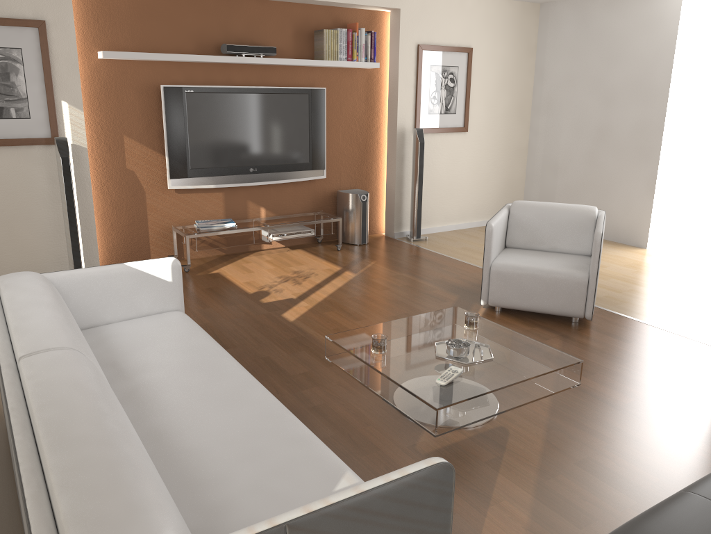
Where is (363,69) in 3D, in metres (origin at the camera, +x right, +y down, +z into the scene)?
(0.08, -2.01, 6.28)

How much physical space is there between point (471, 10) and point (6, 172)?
473 cm

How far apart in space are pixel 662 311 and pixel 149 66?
450cm

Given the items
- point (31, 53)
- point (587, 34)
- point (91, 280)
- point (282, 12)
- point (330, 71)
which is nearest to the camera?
point (91, 280)

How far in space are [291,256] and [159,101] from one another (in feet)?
5.92

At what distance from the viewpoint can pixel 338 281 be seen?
16.8 feet

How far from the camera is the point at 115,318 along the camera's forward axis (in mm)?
3150

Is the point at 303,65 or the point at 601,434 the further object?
the point at 303,65

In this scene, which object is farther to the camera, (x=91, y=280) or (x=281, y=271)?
(x=281, y=271)

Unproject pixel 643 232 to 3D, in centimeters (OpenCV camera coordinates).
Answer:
(296, -35, 632)

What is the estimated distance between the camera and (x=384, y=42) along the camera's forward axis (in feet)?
20.8

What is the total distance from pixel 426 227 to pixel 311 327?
10.2 ft

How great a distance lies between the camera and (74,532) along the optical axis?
1.18 m

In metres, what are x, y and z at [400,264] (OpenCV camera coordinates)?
(0.41, -0.02, 5.65)

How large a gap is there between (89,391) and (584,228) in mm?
3809

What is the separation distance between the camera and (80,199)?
4.90 m

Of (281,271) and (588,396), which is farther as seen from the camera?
(281,271)

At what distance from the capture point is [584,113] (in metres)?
6.72

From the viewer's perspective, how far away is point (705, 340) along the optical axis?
3.98 m

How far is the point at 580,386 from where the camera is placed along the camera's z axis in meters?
3.32

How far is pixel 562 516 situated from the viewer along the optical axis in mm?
2296

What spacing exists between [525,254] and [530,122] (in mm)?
3356

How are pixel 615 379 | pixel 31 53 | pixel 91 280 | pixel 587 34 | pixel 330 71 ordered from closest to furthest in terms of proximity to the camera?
pixel 91 280 < pixel 615 379 < pixel 31 53 < pixel 330 71 < pixel 587 34
